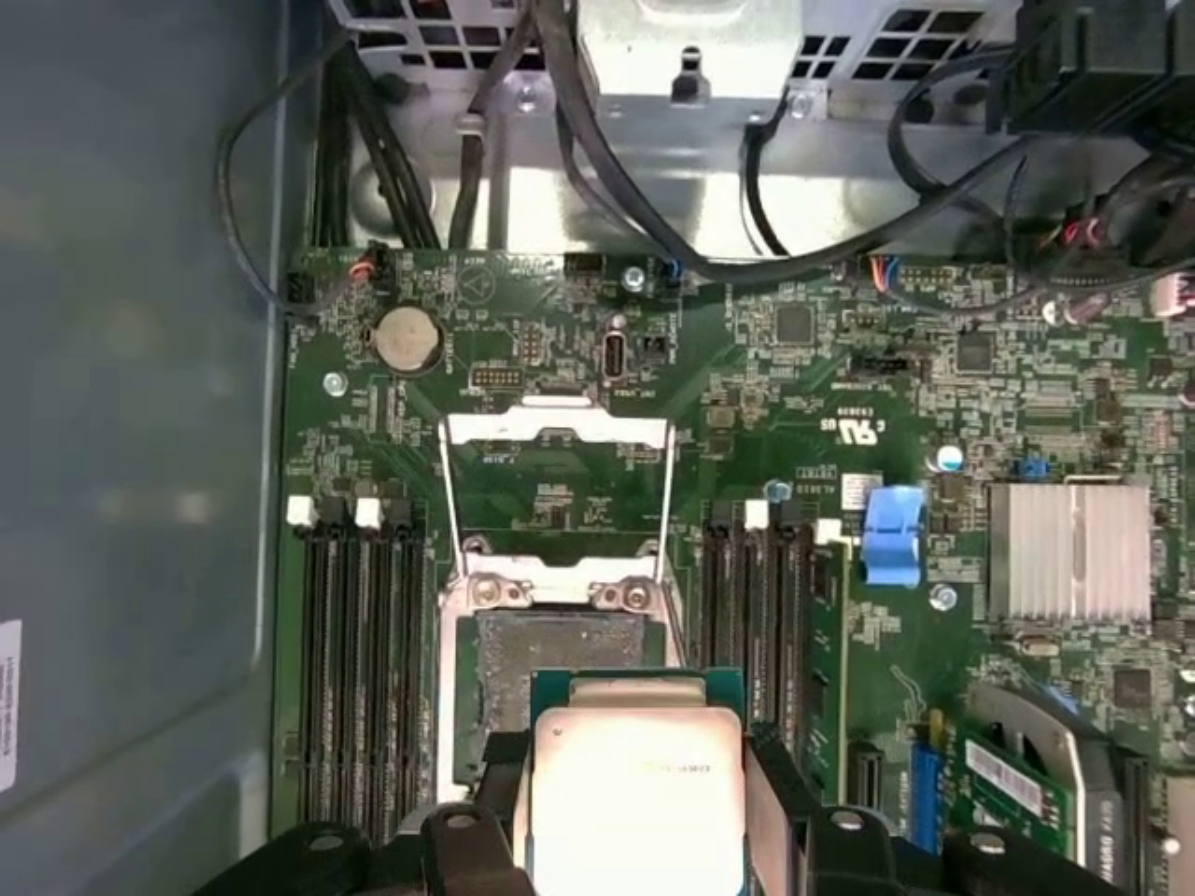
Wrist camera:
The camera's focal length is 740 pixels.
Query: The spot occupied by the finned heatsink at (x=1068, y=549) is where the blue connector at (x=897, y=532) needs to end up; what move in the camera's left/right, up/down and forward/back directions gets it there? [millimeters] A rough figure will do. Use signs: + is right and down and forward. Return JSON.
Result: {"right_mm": 49, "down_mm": 4, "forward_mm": -9}
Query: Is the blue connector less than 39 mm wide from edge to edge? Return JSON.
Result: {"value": true}
